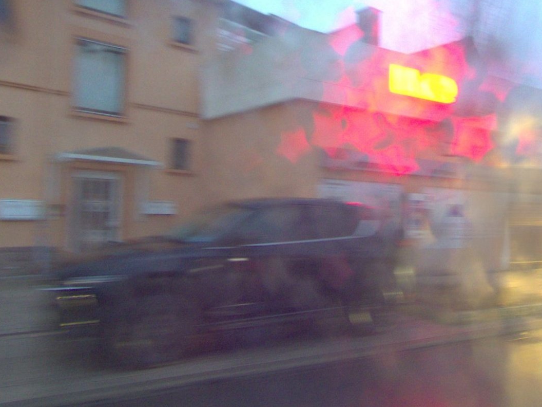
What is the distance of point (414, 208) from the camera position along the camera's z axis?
11649 mm

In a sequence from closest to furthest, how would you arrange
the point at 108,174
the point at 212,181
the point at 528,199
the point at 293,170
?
the point at 293,170 → the point at 108,174 → the point at 212,181 → the point at 528,199

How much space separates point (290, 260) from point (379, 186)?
646 cm

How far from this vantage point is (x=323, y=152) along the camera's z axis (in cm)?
1072

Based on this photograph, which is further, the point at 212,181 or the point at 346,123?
the point at 212,181

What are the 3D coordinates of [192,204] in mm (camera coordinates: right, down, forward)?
(-2008, 26, 13268)

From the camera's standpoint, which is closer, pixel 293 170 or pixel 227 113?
pixel 293 170

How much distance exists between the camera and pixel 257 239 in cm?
651

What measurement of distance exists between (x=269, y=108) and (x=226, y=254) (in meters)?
6.40

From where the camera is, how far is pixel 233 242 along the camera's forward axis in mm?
5391

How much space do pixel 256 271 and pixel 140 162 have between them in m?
7.69

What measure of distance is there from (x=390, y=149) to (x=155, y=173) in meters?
5.73

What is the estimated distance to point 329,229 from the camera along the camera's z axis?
20.6ft

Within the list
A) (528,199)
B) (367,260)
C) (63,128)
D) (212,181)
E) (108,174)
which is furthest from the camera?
(528,199)

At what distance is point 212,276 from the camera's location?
16.8 feet

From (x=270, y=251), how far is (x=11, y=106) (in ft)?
25.7

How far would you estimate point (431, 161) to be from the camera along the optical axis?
1221 centimetres

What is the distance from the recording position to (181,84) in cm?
1309

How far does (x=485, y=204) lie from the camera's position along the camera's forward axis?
13.3m

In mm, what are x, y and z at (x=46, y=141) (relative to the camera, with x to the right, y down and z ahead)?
(-4731, -1263, 11164)

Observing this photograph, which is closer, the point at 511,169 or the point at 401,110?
the point at 401,110

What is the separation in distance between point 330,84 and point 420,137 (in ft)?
9.55

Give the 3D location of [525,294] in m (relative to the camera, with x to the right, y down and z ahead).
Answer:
(4.00, 1.38, 7.66)
